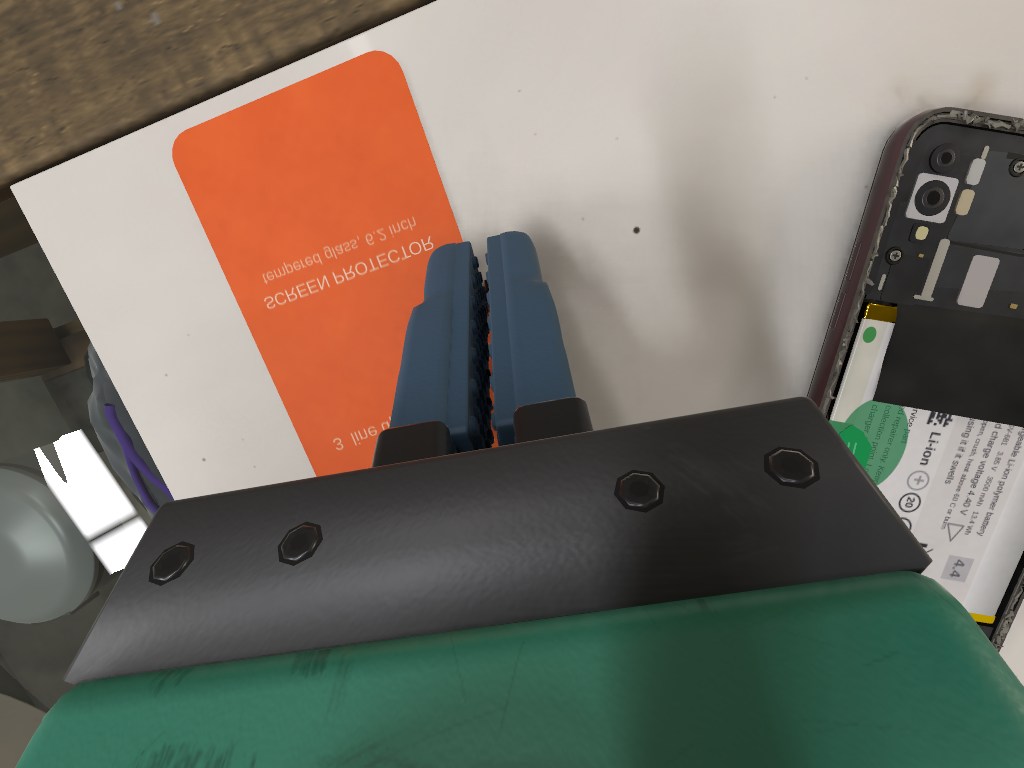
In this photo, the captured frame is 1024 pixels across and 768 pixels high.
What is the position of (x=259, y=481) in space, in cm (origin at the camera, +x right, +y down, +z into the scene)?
(-7.9, 3.1, 14.9)

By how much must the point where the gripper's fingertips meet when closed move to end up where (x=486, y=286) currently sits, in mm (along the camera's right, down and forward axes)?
(0, 3, 3)

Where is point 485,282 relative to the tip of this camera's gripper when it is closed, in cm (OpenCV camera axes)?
(0.0, 0.2, 0.3)

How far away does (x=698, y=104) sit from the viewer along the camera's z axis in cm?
12.1

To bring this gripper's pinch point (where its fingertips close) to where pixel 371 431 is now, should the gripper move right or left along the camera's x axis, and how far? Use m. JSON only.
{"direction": "left", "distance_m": 0.036}

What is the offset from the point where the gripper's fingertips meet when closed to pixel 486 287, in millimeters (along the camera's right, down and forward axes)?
(0, 3, 3)

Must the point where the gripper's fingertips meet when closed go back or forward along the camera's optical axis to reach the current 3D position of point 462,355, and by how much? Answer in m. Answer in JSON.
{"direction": "back", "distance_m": 0.037}

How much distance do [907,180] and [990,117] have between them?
0.021m

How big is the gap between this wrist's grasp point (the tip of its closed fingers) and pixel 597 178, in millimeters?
40

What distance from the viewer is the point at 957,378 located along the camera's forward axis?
0.126 metres

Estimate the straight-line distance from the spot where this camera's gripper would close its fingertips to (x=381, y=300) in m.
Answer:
0.035

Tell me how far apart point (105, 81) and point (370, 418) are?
11.3cm

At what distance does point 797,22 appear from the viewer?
11.6 cm

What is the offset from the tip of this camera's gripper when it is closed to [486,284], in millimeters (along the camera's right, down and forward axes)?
(0, 3, 3)

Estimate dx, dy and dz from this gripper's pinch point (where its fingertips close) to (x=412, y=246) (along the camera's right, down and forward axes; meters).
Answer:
(-0.021, -0.010, 0.013)

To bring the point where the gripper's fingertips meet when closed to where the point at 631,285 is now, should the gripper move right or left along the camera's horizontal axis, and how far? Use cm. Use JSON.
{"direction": "right", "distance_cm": 3.9}

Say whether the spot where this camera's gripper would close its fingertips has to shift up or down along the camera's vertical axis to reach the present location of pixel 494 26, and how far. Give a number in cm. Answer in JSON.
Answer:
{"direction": "up", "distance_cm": 6.2}

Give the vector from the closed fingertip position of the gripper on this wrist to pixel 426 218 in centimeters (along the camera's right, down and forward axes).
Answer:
(-1.7, -1.7, 1.2)

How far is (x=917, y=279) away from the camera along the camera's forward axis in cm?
12.2
